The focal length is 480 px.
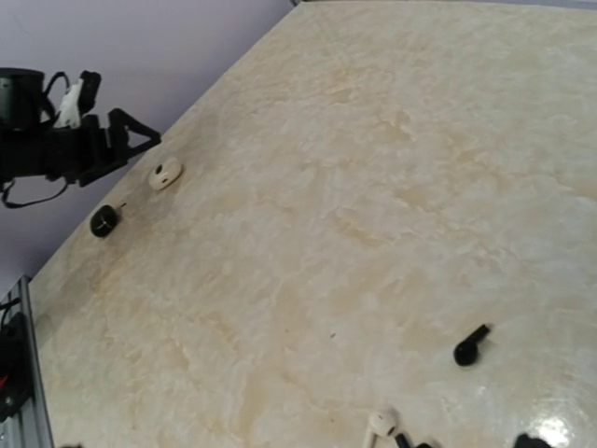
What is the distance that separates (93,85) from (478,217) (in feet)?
1.651

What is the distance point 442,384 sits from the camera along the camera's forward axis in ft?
0.930

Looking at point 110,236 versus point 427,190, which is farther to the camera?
point 110,236

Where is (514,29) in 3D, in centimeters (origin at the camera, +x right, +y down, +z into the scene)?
(23.1, -20.4, 45.1)

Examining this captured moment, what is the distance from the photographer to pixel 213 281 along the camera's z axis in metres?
0.474

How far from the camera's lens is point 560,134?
1.130 ft

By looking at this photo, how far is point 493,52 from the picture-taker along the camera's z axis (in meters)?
0.447

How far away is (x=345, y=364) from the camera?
33.2cm

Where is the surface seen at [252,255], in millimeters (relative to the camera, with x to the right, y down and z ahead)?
(-41, 30, 464)

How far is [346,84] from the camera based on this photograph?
563 mm

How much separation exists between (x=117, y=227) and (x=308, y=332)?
0.420 metres

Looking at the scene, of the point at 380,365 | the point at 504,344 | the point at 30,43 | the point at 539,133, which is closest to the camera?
the point at 504,344

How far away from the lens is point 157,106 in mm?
819

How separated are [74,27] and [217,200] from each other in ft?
1.354

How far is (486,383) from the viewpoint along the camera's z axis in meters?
0.269

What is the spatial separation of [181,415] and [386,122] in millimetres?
340

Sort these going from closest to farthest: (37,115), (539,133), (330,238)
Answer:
(539,133), (330,238), (37,115)

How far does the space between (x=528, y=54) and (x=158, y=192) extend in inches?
19.81

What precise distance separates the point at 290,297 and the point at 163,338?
15.1 cm

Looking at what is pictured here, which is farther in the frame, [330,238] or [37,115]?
[37,115]

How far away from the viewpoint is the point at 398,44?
1.816ft

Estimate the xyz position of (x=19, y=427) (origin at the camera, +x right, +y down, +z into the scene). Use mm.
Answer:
(-337, 249, 510)

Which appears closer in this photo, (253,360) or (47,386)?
(253,360)
